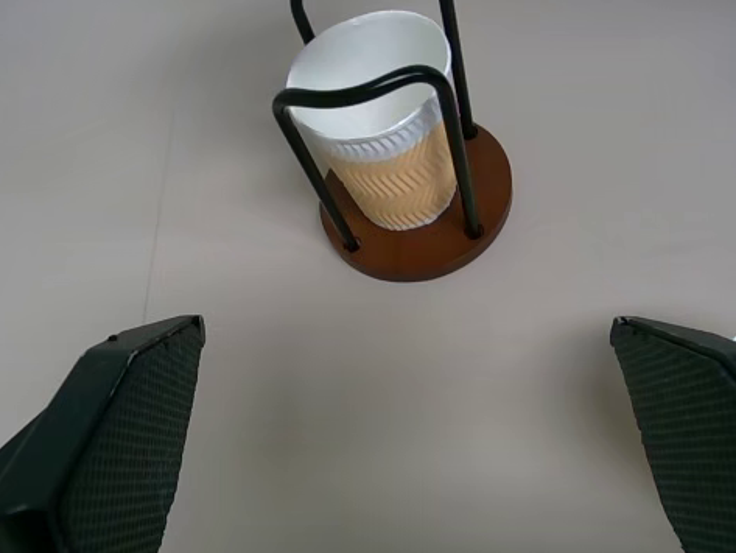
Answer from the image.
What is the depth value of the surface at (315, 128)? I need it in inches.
9.2
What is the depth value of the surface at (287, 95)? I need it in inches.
8.8
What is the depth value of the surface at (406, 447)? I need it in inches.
11.0
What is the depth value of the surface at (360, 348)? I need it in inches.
12.1
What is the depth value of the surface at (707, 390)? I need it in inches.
3.1
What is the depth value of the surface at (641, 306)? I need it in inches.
11.1
